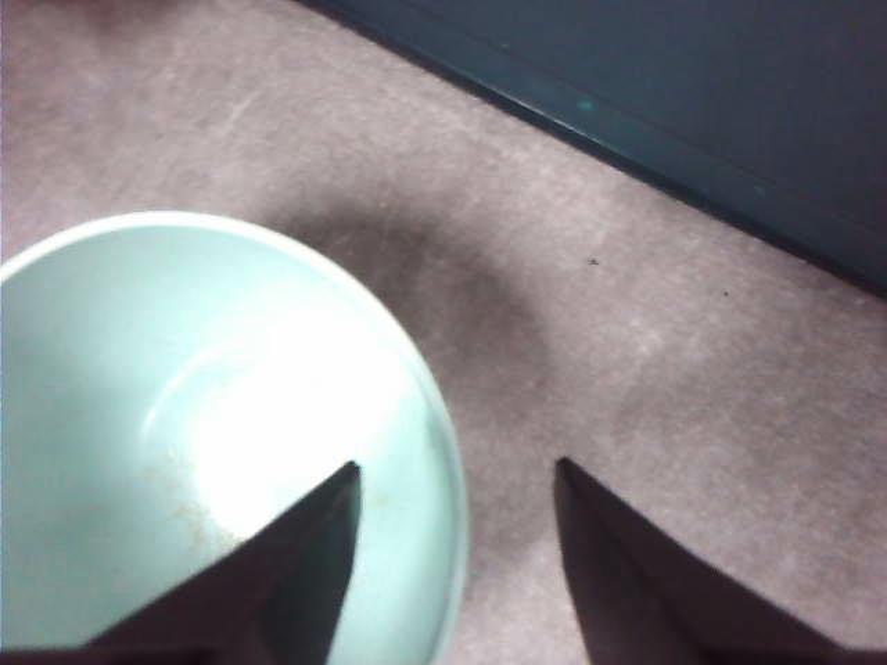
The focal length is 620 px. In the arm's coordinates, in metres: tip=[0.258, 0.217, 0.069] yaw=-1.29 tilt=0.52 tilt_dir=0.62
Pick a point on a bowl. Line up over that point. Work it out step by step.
Bowl: pixel (198, 366)
Where the gripper would land: (459, 480)
Error right in the image ≈ -0.075 m
Error up in the image ≈ 0.025 m
Image right, in the arm's axes = (cos(yaw), sin(yaw)) = (cos(-1.29), sin(-1.29)) = (0.277, -0.961)
Image up, in the arm's axes = (-sin(yaw), cos(yaw)) = (0.961, 0.277)
Move = error right × image right + error up × image up = -0.075 × (0.277, -0.961) + 0.025 × (0.961, 0.277) = (0.003, 0.079) m
Goal = tip + move = (0.258, 0.217) + (0.003, 0.079) = (0.261, 0.296) m
Length of the move = √(0.003² + 0.079²) = 0.079 m
Lined up before moving (within 0.02 m)? 0.079 ≥ 0.02, so no
